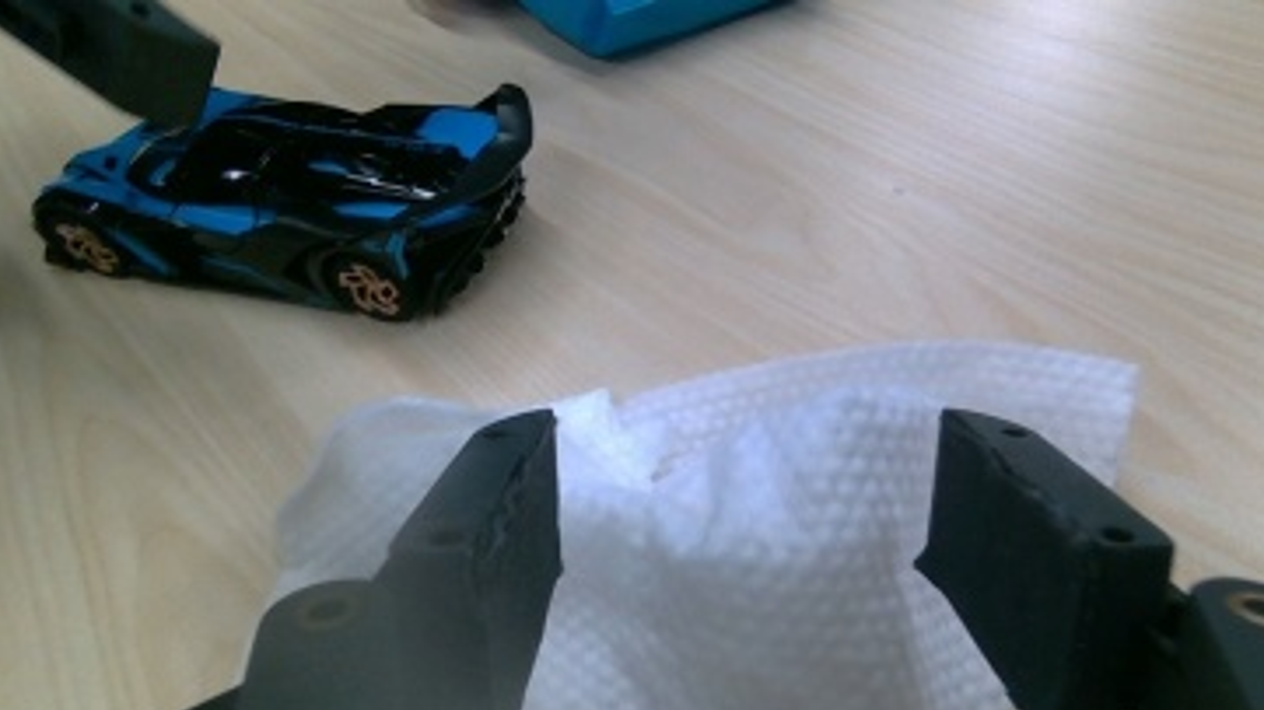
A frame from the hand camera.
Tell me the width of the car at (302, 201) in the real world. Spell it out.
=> Five centimetres.
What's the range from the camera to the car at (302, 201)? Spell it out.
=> Nineteen centimetres.
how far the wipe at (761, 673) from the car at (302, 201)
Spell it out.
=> Sixteen centimetres.
